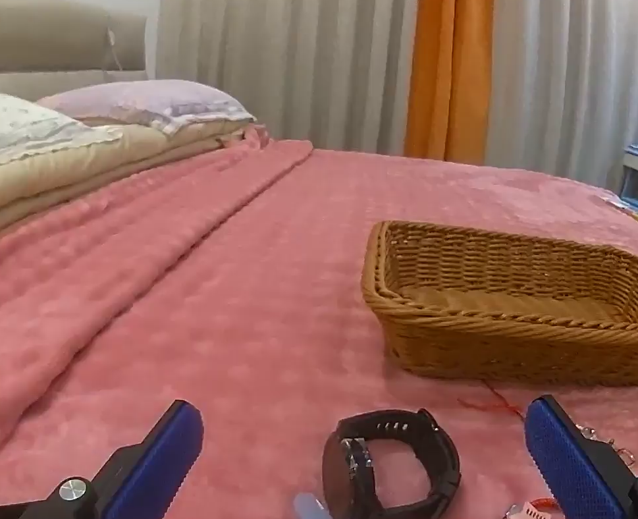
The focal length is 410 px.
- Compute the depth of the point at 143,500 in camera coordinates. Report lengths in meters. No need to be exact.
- 0.07 meters
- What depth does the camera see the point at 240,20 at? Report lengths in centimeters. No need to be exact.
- 182 centimeters
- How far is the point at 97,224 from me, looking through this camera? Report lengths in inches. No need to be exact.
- 19 inches
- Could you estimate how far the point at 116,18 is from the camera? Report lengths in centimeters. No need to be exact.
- 125 centimeters
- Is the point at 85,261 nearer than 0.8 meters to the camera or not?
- yes
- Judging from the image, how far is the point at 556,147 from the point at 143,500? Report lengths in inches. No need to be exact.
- 89 inches
